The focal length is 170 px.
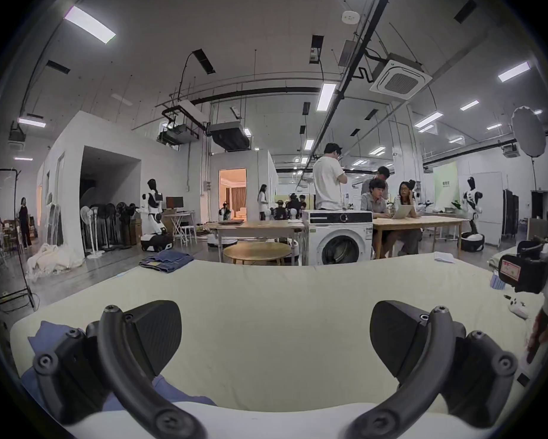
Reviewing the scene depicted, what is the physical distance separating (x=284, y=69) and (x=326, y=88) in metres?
1.62

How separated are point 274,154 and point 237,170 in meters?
2.86

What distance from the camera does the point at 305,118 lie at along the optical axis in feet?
22.97

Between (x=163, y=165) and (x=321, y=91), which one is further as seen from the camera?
(x=163, y=165)

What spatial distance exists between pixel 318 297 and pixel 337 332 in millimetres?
200

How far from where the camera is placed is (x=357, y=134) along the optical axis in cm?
799.1

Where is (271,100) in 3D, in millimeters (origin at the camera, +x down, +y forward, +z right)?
(-4716, 5628, -89)

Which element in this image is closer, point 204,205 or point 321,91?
point 321,91

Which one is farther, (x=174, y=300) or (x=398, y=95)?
(x=398, y=95)

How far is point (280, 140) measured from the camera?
8.25m

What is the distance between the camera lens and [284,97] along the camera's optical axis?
5476 millimetres

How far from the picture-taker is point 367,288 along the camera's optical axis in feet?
1.89

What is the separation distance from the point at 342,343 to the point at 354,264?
64.5 cm

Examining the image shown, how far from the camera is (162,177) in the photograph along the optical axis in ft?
14.86

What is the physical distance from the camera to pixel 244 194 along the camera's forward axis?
6.55m

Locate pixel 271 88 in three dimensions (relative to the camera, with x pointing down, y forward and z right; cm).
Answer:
(-309.7, 324.4, -6.7)

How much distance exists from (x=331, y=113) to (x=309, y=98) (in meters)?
2.15

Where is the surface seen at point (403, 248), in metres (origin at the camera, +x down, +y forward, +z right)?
(0.416, 1.939, 1.860)

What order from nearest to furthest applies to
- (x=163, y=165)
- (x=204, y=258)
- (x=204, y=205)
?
(x=204, y=258) < (x=163, y=165) < (x=204, y=205)

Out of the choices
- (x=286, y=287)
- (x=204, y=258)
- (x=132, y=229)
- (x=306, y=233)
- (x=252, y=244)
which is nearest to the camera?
(x=286, y=287)

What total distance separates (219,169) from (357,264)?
6.42 m

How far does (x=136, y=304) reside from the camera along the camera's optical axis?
402 mm

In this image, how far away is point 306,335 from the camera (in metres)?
0.36
